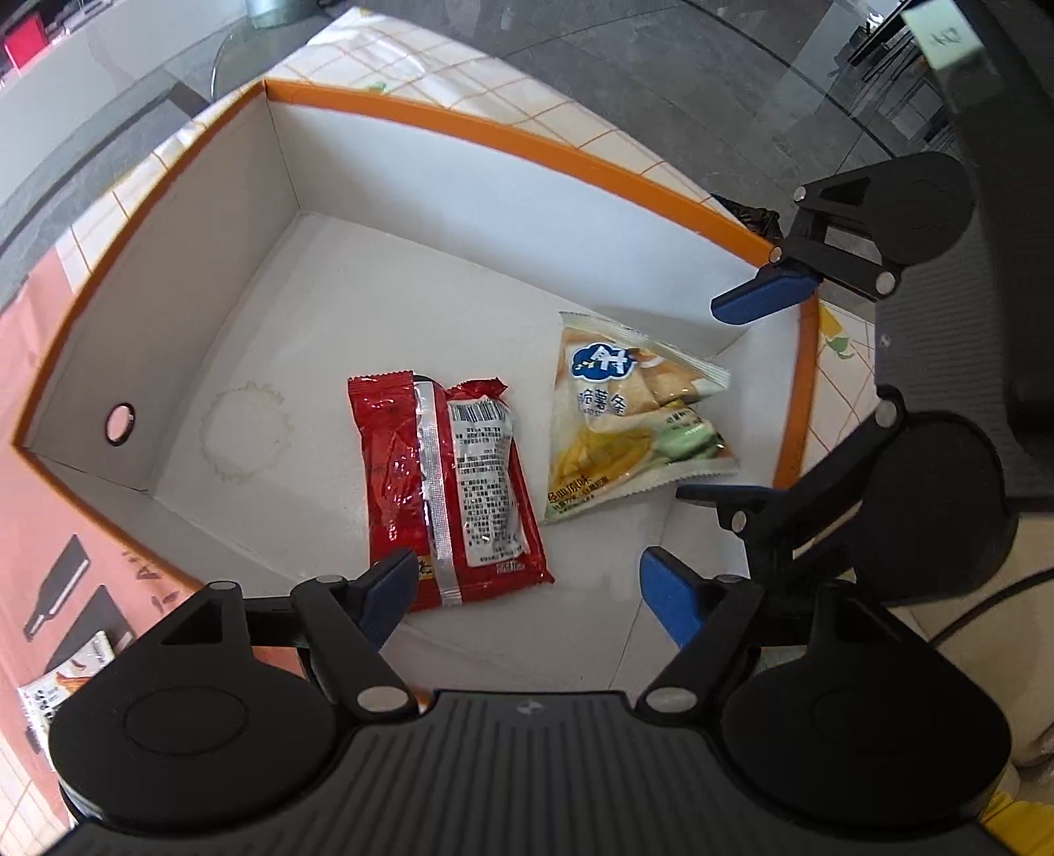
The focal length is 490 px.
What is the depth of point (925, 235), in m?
0.097
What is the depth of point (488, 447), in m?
0.234
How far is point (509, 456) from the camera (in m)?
0.245
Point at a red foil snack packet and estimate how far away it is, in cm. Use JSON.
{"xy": [444, 477], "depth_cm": 22.9}
